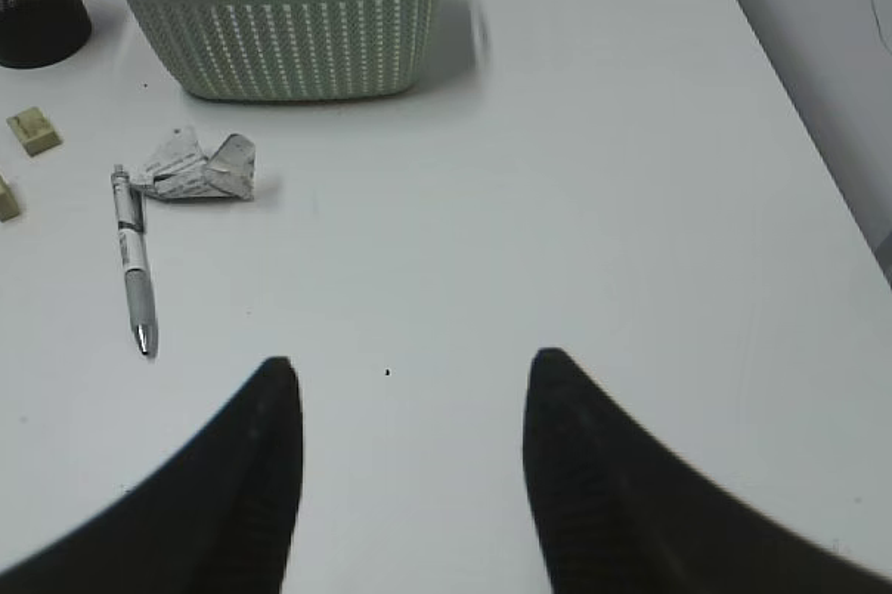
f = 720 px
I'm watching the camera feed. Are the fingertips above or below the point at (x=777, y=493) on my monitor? above
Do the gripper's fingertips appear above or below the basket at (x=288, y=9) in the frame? below
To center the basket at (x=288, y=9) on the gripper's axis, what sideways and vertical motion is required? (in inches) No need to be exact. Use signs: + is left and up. [+3, +1]
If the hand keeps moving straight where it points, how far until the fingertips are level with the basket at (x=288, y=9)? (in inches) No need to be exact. 14
